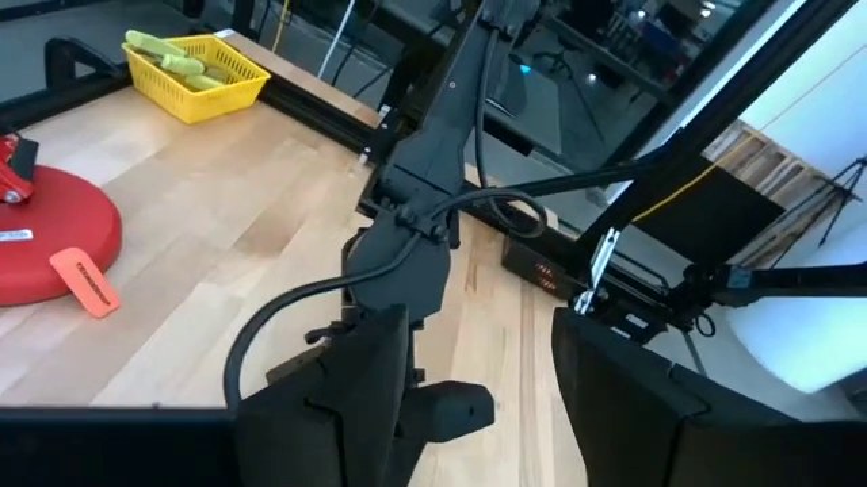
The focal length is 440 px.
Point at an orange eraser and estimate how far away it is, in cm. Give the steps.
Location: (73, 264)
Edge pixels: (62, 251), (110, 313)
Apparent size = sqrt((110 - 62)**2 + (313 - 251)**2) = 78 px
True size ~ 6.1 cm
Distance = focal length * true size / apparent size = 440 * 6.1 / 78 = 34.4 cm
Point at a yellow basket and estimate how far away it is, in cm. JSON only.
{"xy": [194, 106], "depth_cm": 56.3}
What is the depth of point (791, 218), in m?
3.238
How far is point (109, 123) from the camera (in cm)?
51.4
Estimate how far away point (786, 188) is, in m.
3.204
